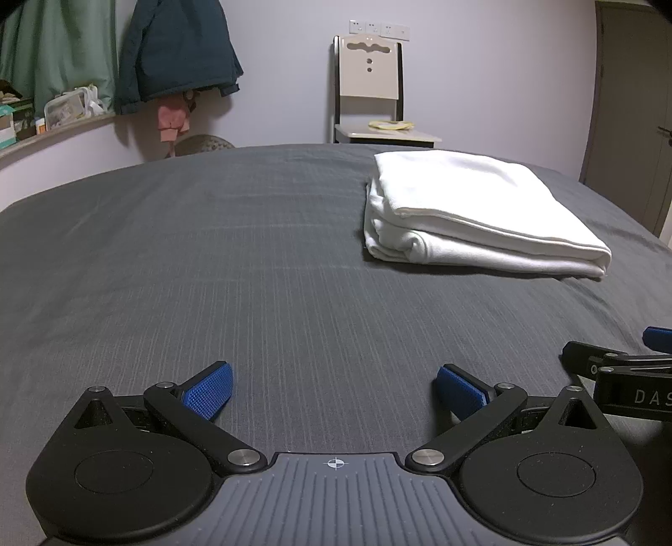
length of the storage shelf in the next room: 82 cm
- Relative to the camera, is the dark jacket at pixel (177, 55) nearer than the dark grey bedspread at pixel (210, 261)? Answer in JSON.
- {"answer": false}
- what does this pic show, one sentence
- A gripper's view of a folded white cloth on a grey-covered surface in a room with a chair, a hanging jacket and a door.
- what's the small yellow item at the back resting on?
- It's on the seat of the cream chair.
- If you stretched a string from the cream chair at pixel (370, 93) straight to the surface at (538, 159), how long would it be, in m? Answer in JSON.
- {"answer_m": 1.28}
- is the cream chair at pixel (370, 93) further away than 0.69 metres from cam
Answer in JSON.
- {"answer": true}
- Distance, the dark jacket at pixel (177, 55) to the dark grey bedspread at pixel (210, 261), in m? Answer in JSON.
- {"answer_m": 1.25}
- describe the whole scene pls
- A folded white cloth lies on a wide surface covered in dark grey fabric, with a black and grey gripper with blue pads in the foreground. Behind it are a cream chair against a pale wall and a closed door on the right. On the left there's a hanging dark jacket, a green curtain and a cluttered ledge.
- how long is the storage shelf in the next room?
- 82 cm
